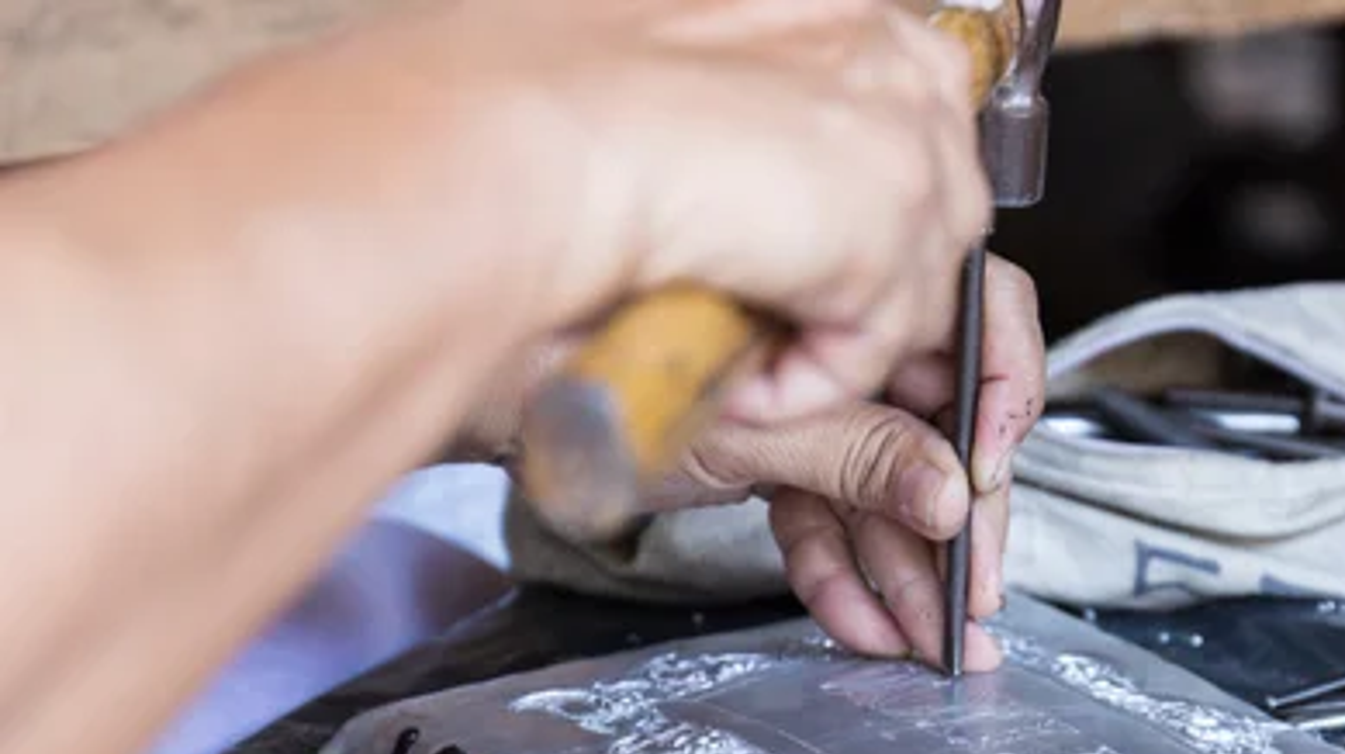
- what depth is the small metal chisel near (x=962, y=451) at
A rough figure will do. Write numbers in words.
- Ninety-eight centimetres.
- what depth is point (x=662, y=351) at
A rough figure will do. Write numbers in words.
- Seventy-five centimetres.
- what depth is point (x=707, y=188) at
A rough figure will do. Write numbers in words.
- Seventy-six centimetres.
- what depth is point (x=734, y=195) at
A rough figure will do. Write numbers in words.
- Seventy-seven centimetres.
